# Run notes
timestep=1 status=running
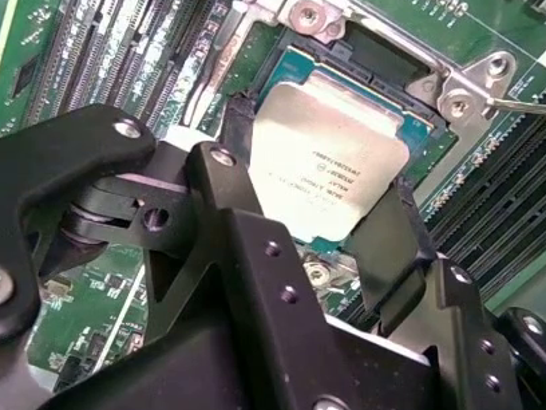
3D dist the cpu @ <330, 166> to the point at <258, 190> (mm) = 21
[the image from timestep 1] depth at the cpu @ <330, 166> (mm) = 146
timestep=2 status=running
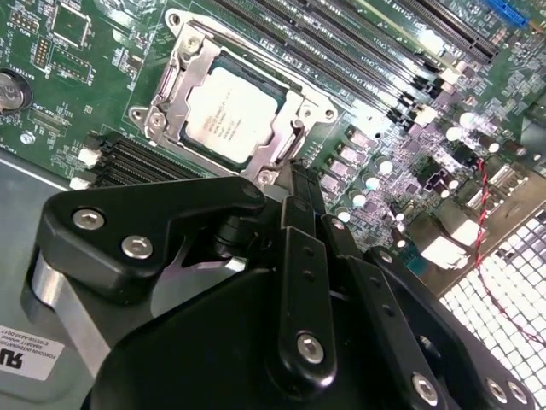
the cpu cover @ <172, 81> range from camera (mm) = 178
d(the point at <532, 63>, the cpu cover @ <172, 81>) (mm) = 191
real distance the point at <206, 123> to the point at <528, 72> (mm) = 176
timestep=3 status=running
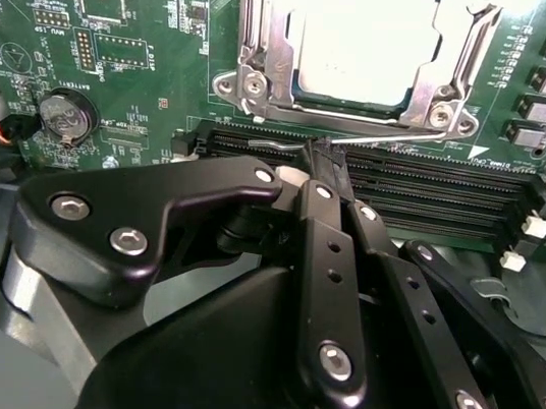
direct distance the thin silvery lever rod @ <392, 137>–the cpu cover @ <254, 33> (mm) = 65
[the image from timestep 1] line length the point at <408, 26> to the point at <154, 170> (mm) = 74
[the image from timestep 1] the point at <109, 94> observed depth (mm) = 143
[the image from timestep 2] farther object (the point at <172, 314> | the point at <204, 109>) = point at <204, 109>
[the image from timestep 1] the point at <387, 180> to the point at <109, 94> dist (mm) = 80
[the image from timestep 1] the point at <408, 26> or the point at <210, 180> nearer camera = point at <210, 180>
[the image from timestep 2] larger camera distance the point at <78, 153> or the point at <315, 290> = point at <78, 153>
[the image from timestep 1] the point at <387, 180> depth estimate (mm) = 148
